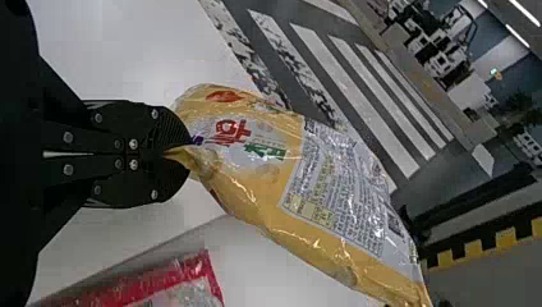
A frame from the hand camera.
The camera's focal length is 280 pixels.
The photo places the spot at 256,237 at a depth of 0.43 meters.
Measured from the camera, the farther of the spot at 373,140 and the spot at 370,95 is the spot at 370,95.
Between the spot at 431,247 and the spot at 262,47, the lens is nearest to the spot at 431,247.
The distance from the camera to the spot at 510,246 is 1.62 meters.
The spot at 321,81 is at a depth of 2.89 meters.
